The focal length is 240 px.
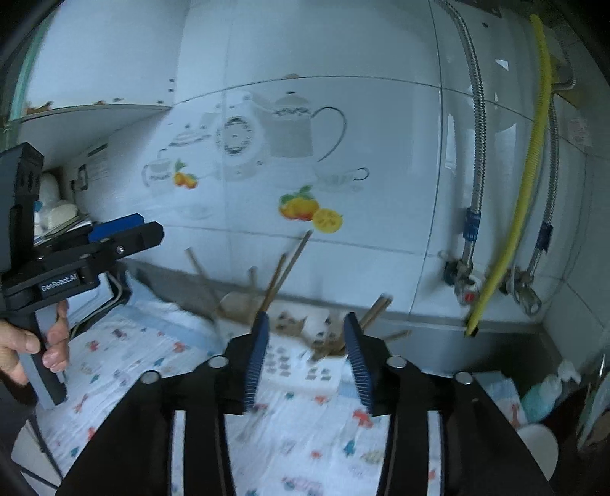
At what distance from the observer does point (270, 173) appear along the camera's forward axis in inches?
13.20

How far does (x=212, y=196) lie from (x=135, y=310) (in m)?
0.40

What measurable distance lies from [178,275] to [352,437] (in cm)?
46.1

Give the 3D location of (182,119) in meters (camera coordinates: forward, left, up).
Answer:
(0.331, 0.224, 0.255)

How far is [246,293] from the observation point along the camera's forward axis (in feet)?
1.42

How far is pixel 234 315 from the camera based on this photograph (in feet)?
1.17

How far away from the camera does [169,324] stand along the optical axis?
0.47m

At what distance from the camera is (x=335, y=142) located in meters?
0.29

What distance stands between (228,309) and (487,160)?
1.465 ft

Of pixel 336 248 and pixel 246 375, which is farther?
pixel 336 248

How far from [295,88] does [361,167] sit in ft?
0.50

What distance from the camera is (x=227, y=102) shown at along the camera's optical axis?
0.30 m

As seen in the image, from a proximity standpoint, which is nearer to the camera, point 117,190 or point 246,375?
point 246,375

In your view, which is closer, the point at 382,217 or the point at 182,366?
the point at 382,217

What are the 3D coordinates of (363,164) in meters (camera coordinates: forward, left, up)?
(0.294, -0.081, 0.129)

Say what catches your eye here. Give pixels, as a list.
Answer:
- yellow hose (522,183)

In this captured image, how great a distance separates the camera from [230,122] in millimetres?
315

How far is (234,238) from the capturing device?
401 mm
